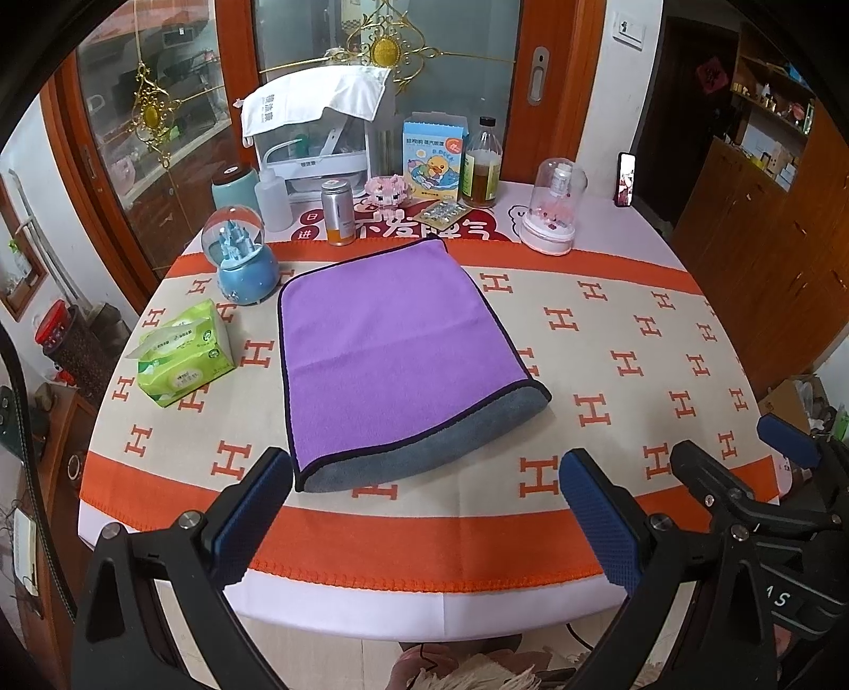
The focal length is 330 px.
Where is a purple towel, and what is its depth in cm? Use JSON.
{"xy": [393, 351], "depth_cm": 40.7}
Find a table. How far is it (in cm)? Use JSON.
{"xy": [637, 339], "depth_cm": 43.9}
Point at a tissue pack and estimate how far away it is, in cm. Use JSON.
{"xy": [183, 352], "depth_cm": 32.9}
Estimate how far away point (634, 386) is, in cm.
38.9
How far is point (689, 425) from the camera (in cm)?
35.1
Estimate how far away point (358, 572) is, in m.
0.262
